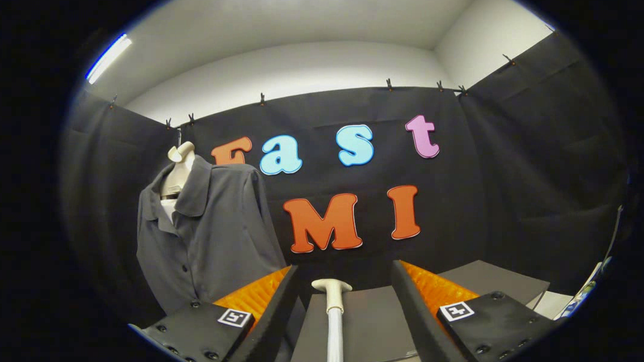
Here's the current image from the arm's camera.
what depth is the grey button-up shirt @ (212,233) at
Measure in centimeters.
33.8 centimeters, roughly.
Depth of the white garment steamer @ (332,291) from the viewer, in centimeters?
Its depth is about 39.2 centimeters.
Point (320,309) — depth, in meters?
Looks like 0.388 meters.
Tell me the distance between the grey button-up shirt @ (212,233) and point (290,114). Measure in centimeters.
Approximately 96.3 centimeters.
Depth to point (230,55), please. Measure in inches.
I'd estimate 71.6 inches.
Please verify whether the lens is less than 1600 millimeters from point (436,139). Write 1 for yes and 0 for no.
1
